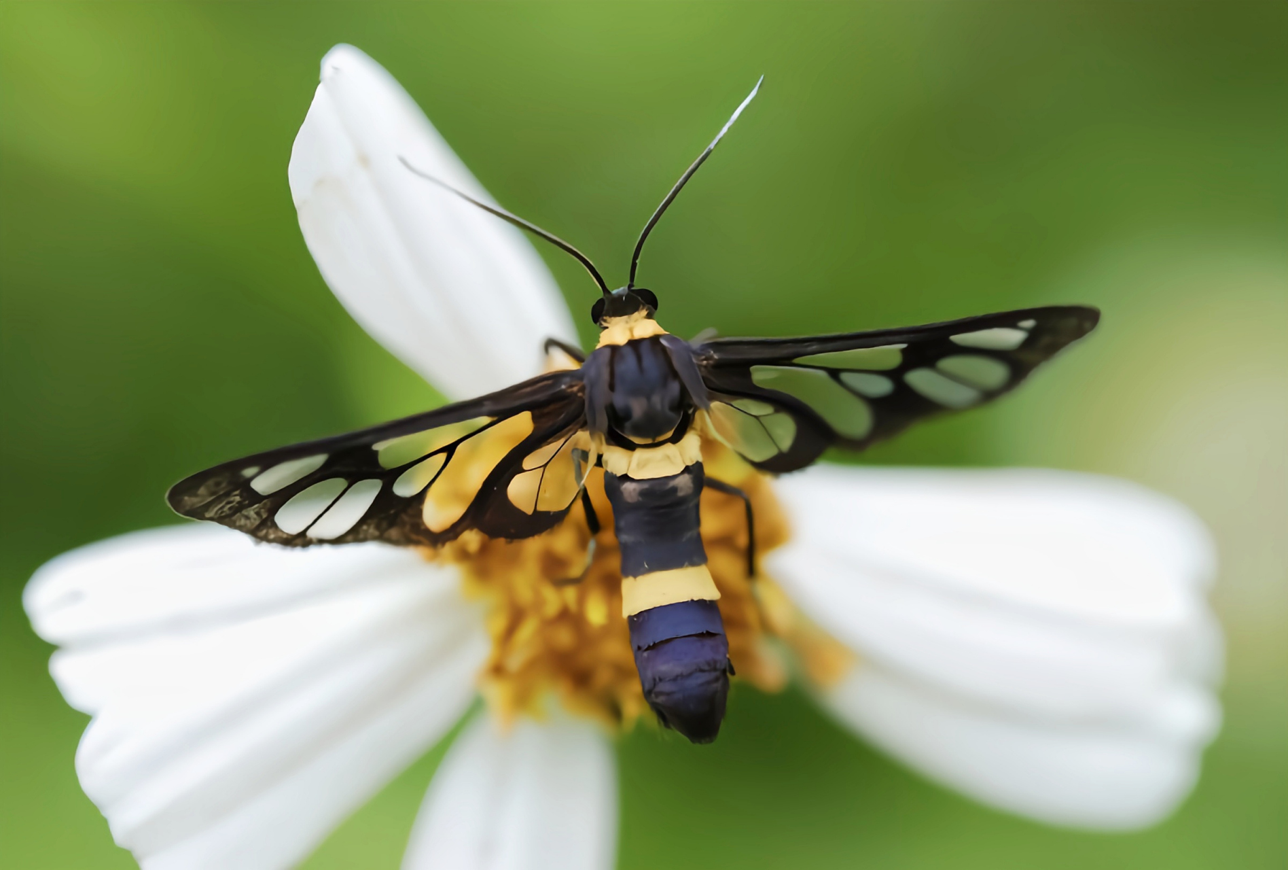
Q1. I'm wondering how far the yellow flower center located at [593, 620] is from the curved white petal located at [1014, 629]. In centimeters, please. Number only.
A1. 1.5

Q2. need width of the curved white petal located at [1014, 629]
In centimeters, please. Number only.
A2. 1.2

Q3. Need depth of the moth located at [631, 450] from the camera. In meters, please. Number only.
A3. 0.050

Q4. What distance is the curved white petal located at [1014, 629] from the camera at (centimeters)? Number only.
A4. 5.9

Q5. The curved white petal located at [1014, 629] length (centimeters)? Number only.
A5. 1.8

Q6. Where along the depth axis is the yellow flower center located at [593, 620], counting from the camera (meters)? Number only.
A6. 0.054

